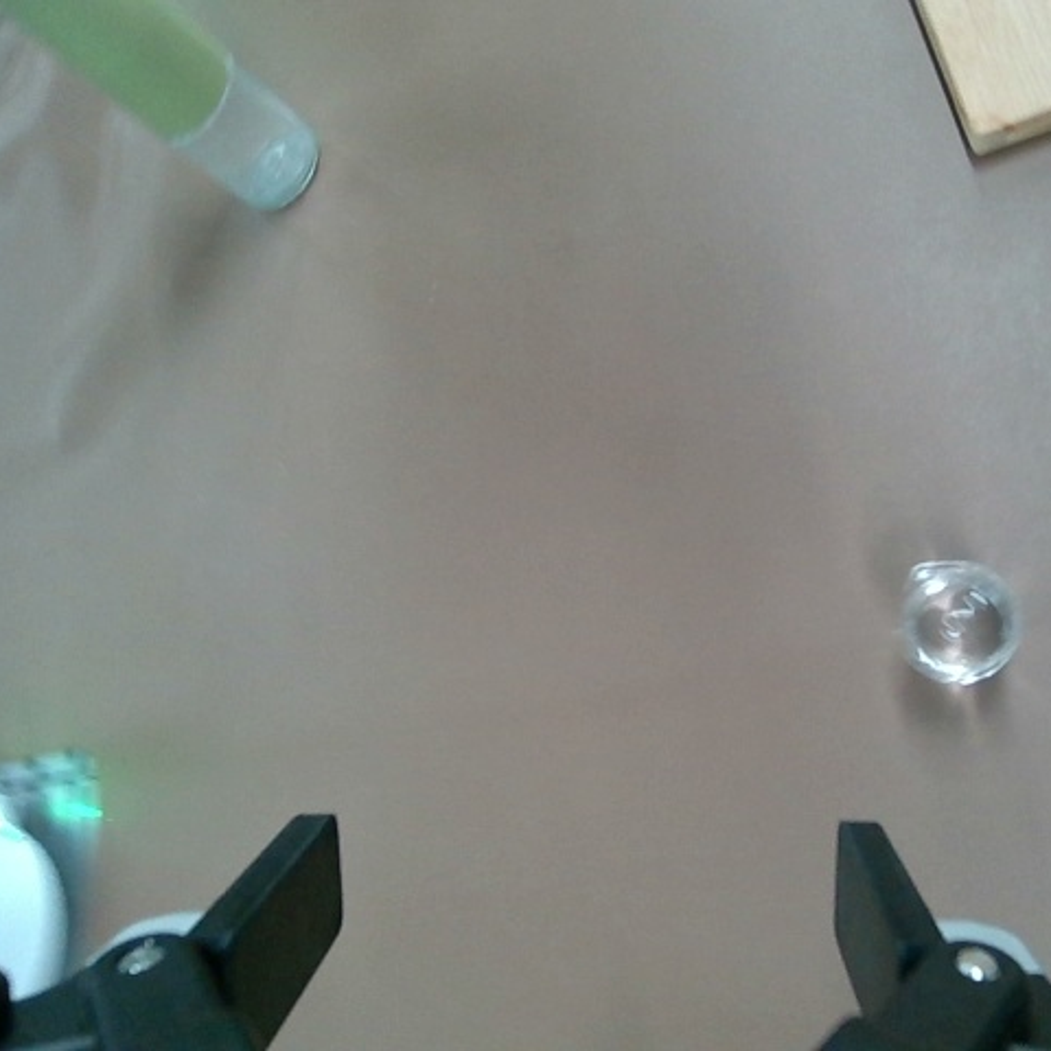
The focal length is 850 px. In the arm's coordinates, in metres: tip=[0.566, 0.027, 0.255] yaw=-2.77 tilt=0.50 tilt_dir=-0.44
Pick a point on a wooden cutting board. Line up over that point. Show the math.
Wooden cutting board: pixel (1028, 64)
Spot straight below the gripper: (819, 773)
Gap right in the image ≈ 0.129 m
Gap up in the image ≈ 0.344 m
Image right, in the arm's axes = (cos(yaw), sin(yaw)) = (cos(-2.77), sin(-2.77)) = (-0.932, -0.363)
Image up, in the arm's axes = (-sin(yaw), cos(yaw)) = (0.363, -0.932)
Move = gap right × image right + gap up × image up = 0.129 × (-0.932, -0.363) + 0.344 × (0.363, -0.932) = (0.005, -0.367) m
Target = tip + move = (0.566, 0.027) + (0.005, -0.367) = (0.571, -0.340) m
Distance to move = √(0.005² + (-0.367)²) = 0.367 m
Lined up before moving (within 0.02 m)? 0.367 ≥ 0.02, so no
